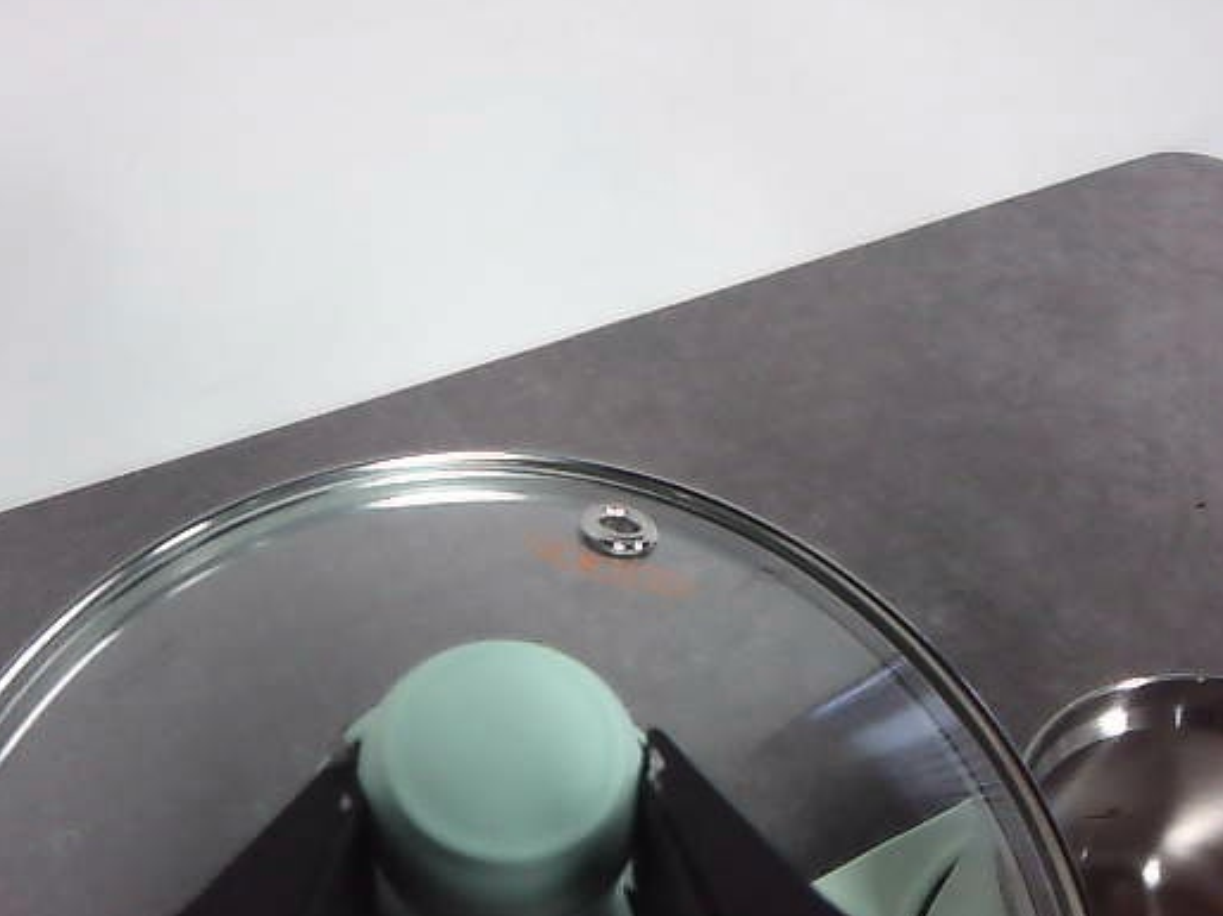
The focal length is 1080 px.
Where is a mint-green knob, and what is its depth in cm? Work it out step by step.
Pixel: (498, 753)
Edge pixels: (362, 786), (636, 786)
Size in pixels = 636 − 362 = 274 px
True size ≈ 2.7 cm
Depth = focal length × true size / size in pixels = 1080 × 2.7 / 274 = 10.6 cm
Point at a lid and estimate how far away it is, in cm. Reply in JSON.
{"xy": [182, 703], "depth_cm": 15.6}
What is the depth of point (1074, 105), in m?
0.797
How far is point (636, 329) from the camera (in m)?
0.703
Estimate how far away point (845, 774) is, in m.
0.159
